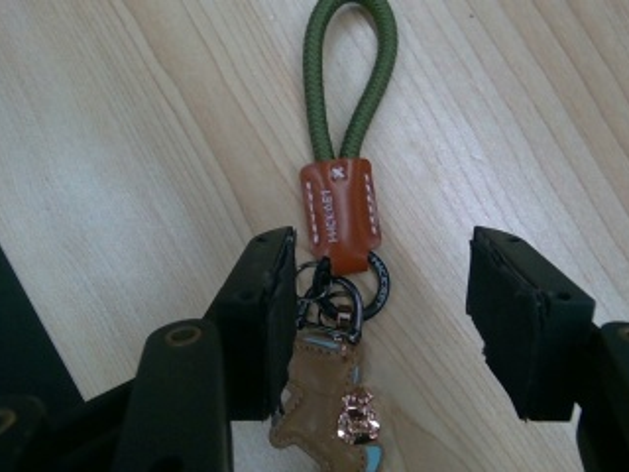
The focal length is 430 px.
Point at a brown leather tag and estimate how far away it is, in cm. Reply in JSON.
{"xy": [337, 181], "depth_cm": 14.7}
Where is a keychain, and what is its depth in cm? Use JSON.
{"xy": [325, 421], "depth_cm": 15.5}
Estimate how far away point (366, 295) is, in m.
0.158
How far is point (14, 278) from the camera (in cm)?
16.4
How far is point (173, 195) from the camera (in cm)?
16.2
